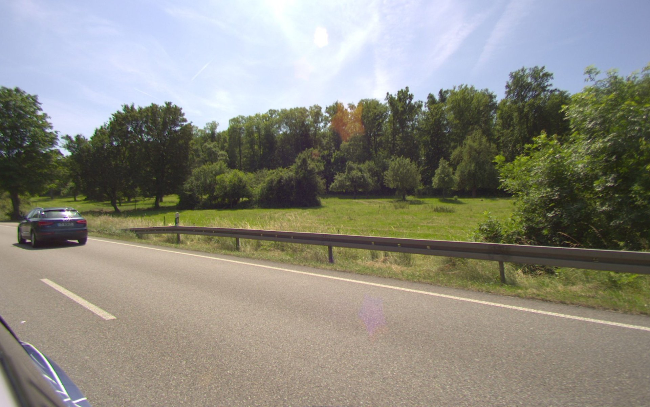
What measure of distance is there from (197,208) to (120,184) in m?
14.9

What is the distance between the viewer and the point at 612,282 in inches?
244

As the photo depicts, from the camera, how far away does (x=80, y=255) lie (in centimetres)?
1129

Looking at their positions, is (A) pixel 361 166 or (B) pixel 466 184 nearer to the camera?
(B) pixel 466 184

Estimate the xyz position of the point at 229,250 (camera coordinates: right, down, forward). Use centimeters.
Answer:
(-298, 154, 1109)

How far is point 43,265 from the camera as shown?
910 cm

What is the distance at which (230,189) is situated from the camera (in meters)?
52.1

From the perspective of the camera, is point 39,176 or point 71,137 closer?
point 39,176

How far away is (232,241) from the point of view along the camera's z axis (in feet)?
37.3

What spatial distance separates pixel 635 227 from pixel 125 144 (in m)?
63.9

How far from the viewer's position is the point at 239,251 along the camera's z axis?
1111 cm

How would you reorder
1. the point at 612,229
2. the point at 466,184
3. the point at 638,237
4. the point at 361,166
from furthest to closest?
the point at 361,166 → the point at 466,184 → the point at 612,229 → the point at 638,237

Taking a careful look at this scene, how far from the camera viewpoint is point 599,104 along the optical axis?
848 centimetres

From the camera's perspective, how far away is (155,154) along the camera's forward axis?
2141 inches

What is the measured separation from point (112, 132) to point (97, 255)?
59040mm

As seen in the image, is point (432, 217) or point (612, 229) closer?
point (612, 229)

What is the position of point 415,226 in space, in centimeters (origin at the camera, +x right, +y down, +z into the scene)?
(776, 190, 2733)

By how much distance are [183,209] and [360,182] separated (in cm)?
3530

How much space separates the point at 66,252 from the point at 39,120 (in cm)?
5471

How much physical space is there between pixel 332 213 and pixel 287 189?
12155 millimetres

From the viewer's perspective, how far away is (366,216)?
117 feet

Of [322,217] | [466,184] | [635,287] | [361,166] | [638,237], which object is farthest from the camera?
[361,166]

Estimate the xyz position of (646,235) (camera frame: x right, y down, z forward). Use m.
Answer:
(6.98, 0.69, 7.23)
